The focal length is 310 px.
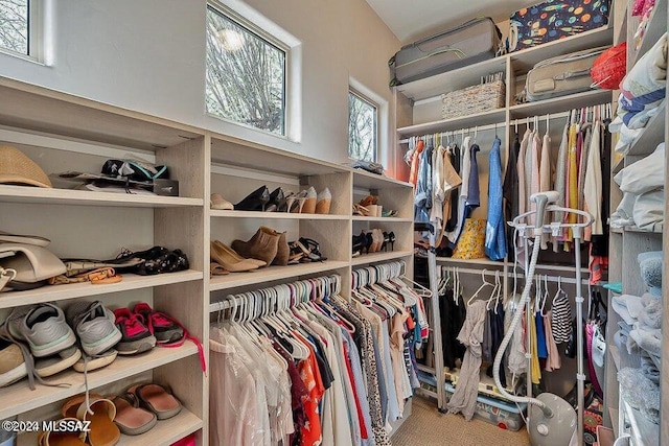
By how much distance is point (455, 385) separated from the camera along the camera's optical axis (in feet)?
7.69

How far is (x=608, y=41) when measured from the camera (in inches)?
79.3

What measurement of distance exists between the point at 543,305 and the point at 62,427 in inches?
102

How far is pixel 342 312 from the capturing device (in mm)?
1588

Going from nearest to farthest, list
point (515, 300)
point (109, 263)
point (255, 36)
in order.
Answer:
point (109, 263) < point (255, 36) < point (515, 300)

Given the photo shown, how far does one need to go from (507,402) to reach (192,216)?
235cm

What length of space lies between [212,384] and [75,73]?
3.93ft

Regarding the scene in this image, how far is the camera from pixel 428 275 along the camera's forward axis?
2676mm

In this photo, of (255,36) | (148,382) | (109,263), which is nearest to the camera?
(109,263)

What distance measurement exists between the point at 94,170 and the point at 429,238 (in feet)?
7.08

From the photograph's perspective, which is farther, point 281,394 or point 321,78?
point 321,78

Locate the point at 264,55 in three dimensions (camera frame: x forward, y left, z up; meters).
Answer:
(1.81, 0.41, 0.98)

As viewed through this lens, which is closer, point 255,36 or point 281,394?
point 281,394

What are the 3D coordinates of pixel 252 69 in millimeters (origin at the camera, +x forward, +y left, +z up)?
(1751, 464, 868)

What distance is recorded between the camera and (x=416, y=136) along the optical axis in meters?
2.85

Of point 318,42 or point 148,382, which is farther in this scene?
point 318,42

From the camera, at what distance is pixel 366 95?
8.49ft

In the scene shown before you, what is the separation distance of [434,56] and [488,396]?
2606 mm

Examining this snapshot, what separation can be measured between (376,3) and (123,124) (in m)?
2.28

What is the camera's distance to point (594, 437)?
1782 mm

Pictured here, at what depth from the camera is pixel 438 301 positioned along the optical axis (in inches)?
95.6

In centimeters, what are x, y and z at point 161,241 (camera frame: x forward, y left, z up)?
(122, 68, -7)

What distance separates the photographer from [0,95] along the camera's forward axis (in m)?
0.72
